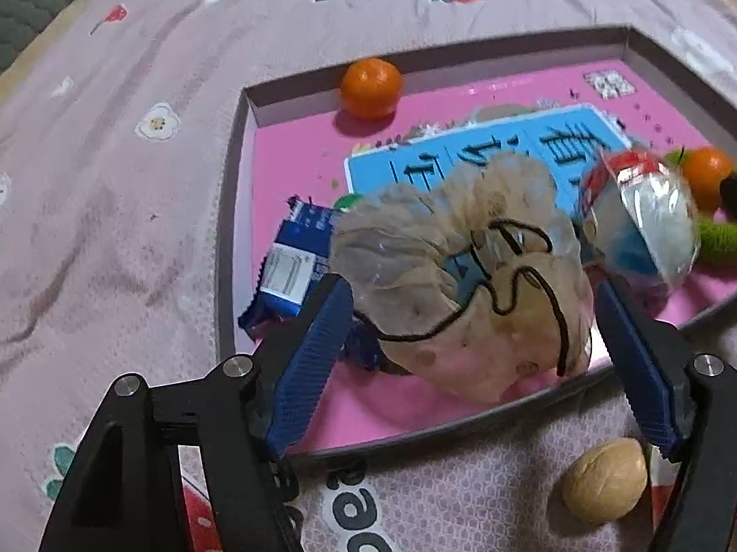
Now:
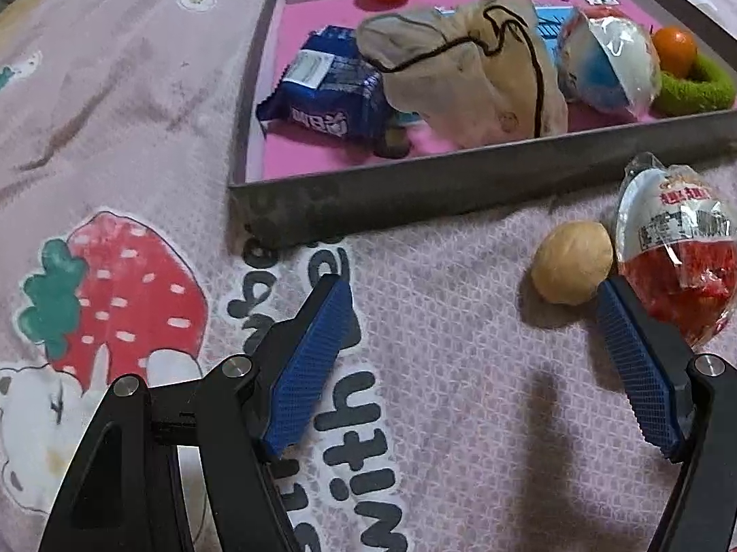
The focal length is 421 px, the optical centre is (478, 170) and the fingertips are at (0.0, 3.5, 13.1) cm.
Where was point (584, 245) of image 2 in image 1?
[618, 482]
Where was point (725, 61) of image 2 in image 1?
out of view
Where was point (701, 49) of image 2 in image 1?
[736, 163]
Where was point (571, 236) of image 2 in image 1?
[605, 473]
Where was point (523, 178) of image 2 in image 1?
[548, 398]
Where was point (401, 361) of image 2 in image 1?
out of view
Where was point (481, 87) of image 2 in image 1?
[493, 343]
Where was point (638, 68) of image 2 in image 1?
[678, 247]
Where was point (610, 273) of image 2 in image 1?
[642, 497]
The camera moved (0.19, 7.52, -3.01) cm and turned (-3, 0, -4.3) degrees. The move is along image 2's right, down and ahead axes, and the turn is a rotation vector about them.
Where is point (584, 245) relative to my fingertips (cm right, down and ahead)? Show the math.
In image 1: (618, 482)
Lens distortion: too large to triangulate
Estimated depth ≈ 14.3 cm
Right of the camera = (x − centre x) × depth / focal length = (584 − 478) × 14.3 / 421 = 3.6 cm
Down from the camera = (y − centre y) × depth / focal length = (245 − 170) × 14.3 / 421 = 2.5 cm
Offset = (right, down, depth) − fingertips = (3.6, 2.5, 14.3) − (0.0, 3.5, 13.1) = (3.6, -1.0, 1.2) cm
Between the fingers? maybe
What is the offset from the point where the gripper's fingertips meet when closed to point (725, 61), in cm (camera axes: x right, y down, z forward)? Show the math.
In image 1: out of view, so can't triangulate
Estimated depth ≈ 25.8 cm
Right of the camera ≈ 17.8 cm
Down from the camera ≈ -7.9 cm
Offset = (right, down, depth) − fingertips = (17.8, -7.9, 25.8) − (0.0, 3.5, 13.1) = (17.8, -11.4, 12.7) cm
Between the fingers? no
